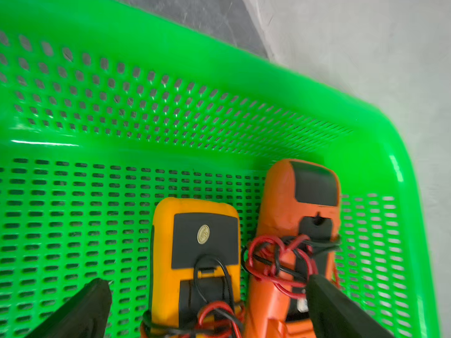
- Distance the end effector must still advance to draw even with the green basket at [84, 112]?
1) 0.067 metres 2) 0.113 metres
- 1)
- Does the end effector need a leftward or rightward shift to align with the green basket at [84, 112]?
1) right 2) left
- 2)
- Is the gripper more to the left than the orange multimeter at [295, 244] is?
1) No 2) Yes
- 2)
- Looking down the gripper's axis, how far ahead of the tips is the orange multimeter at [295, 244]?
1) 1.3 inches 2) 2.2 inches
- 2)
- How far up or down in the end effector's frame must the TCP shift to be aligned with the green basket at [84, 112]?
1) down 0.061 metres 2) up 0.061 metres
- 2)
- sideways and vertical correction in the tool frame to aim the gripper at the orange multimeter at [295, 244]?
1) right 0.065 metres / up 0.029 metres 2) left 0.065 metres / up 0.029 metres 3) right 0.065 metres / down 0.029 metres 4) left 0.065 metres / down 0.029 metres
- 3)
